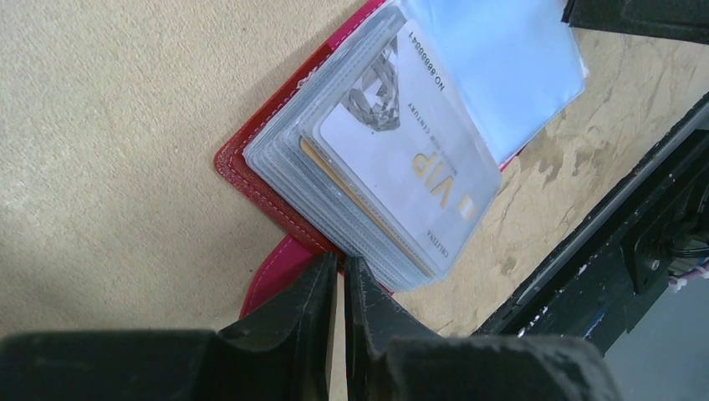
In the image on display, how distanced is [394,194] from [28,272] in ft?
0.378

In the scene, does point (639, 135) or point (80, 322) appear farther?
point (639, 135)

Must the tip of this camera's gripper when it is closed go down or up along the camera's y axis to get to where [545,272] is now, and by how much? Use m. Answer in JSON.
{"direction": "down", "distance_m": 0.025}

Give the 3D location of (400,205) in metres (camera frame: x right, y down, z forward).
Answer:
(0.015, 0.001, 0.130)

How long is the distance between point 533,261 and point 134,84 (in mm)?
234

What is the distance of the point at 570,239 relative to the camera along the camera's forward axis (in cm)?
25.2

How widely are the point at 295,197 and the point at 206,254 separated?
0.125 feet

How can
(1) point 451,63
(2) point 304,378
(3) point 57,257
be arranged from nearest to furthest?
(2) point 304,378, (3) point 57,257, (1) point 451,63

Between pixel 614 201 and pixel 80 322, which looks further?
pixel 614 201

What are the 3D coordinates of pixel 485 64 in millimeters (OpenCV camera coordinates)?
(53, -58, 151)

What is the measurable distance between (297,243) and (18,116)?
0.091 metres

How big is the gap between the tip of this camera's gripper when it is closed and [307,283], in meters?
0.042

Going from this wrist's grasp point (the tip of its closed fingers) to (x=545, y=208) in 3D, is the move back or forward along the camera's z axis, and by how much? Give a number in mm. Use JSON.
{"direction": "forward", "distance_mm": 75}

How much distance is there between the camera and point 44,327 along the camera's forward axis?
11.2 centimetres

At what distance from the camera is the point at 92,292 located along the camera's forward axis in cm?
11.5

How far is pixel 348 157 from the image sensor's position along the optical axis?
115 mm

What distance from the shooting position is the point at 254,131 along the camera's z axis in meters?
0.124

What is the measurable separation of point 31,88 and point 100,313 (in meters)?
0.071

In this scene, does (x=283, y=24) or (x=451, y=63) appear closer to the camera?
(x=283, y=24)

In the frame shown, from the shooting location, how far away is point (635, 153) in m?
0.257

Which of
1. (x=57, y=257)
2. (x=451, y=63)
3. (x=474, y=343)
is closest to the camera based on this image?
(x=474, y=343)

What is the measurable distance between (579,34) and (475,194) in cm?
11.7

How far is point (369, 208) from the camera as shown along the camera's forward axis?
0.126 m

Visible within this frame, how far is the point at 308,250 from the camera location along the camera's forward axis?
147 millimetres

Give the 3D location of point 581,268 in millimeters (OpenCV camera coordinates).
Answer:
(164, 49, 263)

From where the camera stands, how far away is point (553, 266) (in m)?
0.253

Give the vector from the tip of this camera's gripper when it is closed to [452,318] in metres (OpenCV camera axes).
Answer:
(0.062, 0.044, 0.062)
